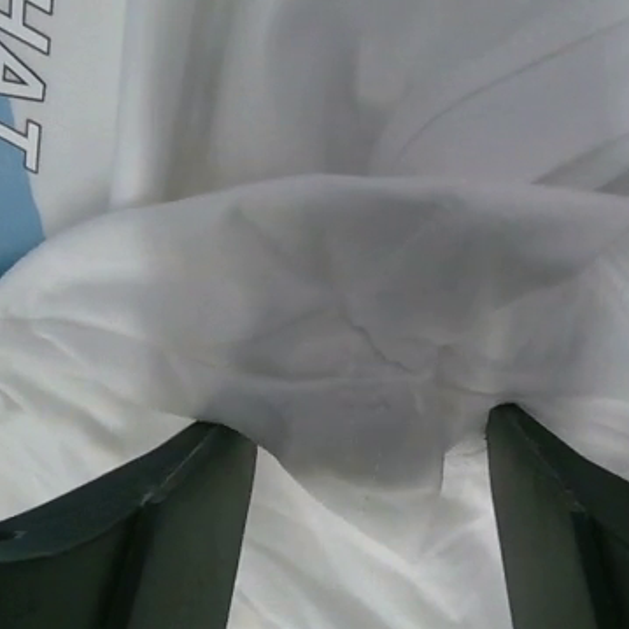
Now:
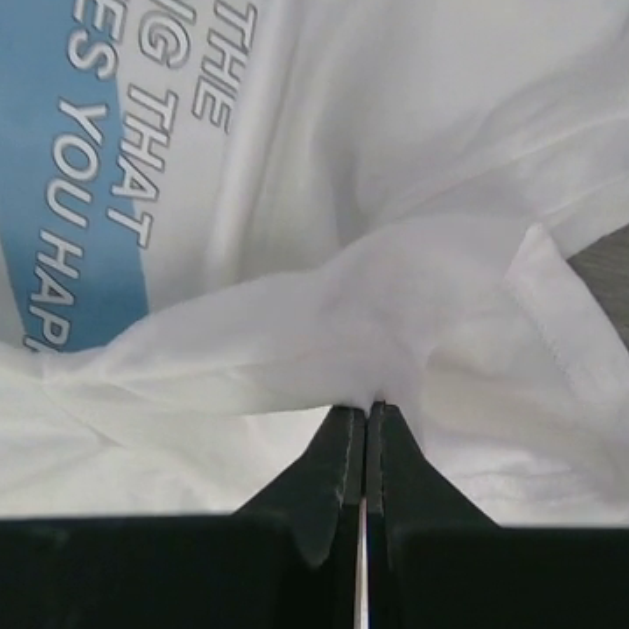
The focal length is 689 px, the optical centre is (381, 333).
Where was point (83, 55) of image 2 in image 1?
out of view
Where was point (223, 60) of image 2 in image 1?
out of view
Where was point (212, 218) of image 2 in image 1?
[129, 117]
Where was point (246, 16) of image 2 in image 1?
out of view
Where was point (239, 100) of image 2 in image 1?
out of view
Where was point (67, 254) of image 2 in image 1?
out of view
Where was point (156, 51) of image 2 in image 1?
out of view
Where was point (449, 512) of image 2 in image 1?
on the gripper
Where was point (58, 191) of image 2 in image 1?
out of view
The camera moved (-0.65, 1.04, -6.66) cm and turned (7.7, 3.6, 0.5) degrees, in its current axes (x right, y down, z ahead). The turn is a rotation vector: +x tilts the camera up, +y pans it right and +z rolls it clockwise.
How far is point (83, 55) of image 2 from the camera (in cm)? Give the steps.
Match in image 1: out of view, so can't triangulate
Depth ~ 17.4 cm
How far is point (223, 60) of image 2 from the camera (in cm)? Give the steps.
Match in image 1: out of view, so can't triangulate
Depth ~ 17.5 cm
